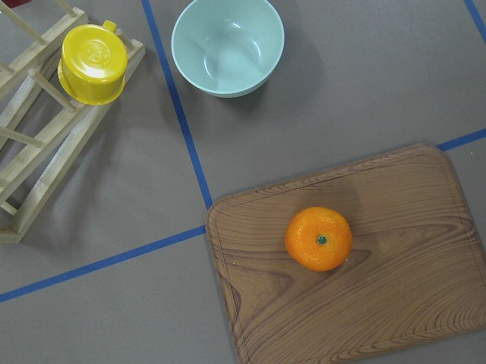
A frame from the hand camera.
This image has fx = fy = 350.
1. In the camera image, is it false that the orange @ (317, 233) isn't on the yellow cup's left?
no
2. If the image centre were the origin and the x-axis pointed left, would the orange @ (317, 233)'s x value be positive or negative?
negative
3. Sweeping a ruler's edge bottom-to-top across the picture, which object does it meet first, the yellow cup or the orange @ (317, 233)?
the orange
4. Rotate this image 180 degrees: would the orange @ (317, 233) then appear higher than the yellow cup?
yes
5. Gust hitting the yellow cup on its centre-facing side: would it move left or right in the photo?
left
